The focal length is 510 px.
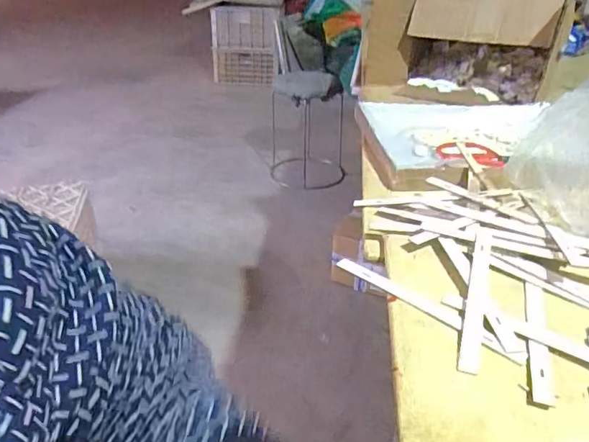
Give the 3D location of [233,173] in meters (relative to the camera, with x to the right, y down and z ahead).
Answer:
(-0.264, -0.206, 2.183)

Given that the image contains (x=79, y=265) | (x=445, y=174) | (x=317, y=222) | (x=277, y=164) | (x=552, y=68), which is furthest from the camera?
(x=277, y=164)

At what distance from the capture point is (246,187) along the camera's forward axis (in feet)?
6.99

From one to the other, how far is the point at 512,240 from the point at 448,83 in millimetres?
675

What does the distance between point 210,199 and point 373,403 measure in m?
1.09

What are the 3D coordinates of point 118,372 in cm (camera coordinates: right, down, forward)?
(-10.5, 9.0, 29.9)

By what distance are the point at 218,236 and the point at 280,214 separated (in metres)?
0.26

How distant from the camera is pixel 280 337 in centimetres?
145.0

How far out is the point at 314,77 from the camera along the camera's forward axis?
193.6cm

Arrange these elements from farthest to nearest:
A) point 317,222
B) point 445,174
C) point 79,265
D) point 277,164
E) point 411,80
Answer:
1. point 277,164
2. point 317,222
3. point 411,80
4. point 445,174
5. point 79,265

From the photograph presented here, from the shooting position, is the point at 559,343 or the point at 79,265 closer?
the point at 79,265

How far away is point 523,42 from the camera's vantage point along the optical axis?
1.02 metres

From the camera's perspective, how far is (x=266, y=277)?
5.349ft

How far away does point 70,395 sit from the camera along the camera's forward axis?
23.8 cm

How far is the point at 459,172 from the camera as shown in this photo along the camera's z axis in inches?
28.25

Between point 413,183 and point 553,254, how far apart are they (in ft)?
0.75

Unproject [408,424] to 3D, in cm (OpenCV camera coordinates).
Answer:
(8.4, 15.0, 37.8)

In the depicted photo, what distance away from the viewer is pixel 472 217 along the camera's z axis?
59.9 cm

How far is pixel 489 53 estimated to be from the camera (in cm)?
118.0

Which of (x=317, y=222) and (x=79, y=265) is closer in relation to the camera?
(x=79, y=265)

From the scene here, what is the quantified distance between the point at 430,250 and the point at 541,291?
114 mm

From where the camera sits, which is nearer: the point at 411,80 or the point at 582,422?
the point at 582,422

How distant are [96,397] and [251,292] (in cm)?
131.4
